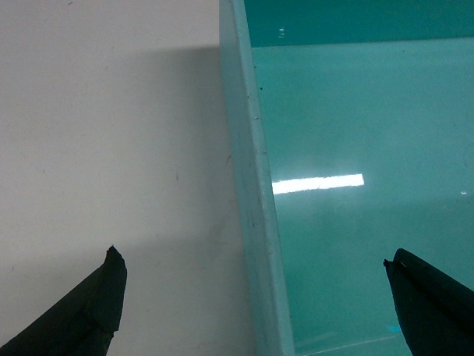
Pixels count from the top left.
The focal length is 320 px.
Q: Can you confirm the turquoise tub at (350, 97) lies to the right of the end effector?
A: yes
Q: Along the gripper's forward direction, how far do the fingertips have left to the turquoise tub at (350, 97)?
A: 13.8 centimetres
